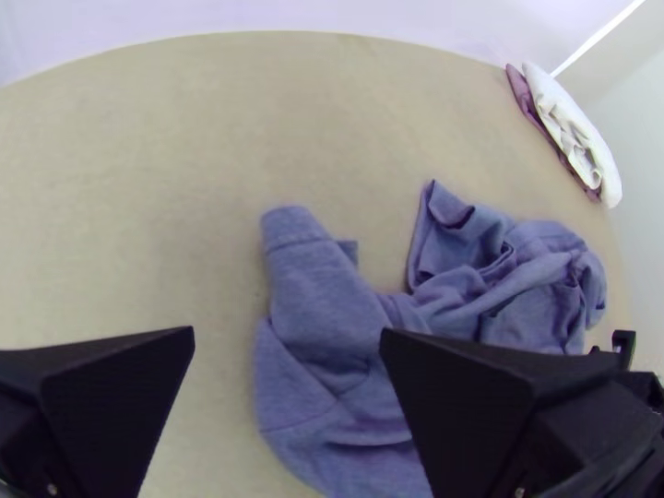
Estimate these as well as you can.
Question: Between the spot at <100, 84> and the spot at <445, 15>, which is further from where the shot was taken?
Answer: The spot at <445, 15>

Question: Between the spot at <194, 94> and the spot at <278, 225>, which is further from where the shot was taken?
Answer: The spot at <194, 94>

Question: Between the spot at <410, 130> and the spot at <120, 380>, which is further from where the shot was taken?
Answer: The spot at <410, 130>

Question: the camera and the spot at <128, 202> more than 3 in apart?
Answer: Yes

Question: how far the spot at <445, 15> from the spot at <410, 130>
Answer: Approx. 13.4 in

